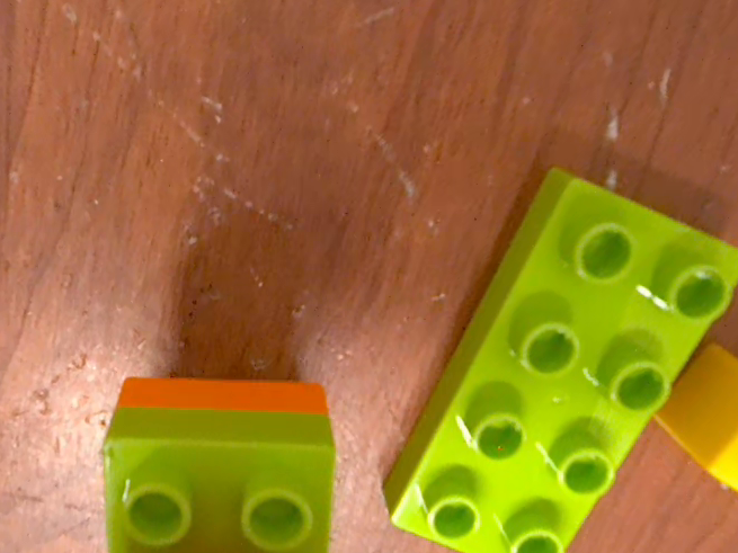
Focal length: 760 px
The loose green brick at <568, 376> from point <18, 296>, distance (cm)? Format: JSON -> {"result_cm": 9.5}
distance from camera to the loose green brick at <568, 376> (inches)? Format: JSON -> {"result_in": 5.3}
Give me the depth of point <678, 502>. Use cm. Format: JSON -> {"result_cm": 15.6}
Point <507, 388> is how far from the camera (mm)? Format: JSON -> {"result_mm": 132}
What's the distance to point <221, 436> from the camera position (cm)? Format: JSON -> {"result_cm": 10.3}
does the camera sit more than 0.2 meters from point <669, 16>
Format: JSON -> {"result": false}
